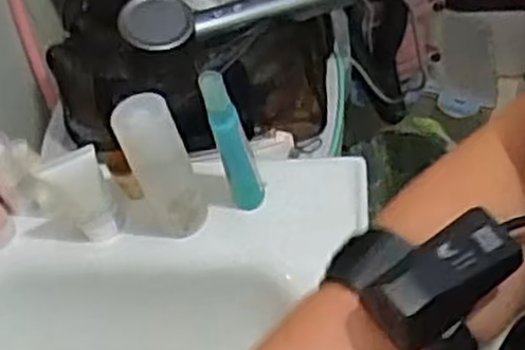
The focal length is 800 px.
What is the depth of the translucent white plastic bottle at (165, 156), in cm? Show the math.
Opposite edges: (129, 96), (189, 235)
True size: about 13.0 cm
Size in the image = sqrt((189 - 129)^2 + (235 - 96)^2) = 151 px
Depth = focal length * true size / size in the image = 800 * 13.0 / 151 = 68.9 cm
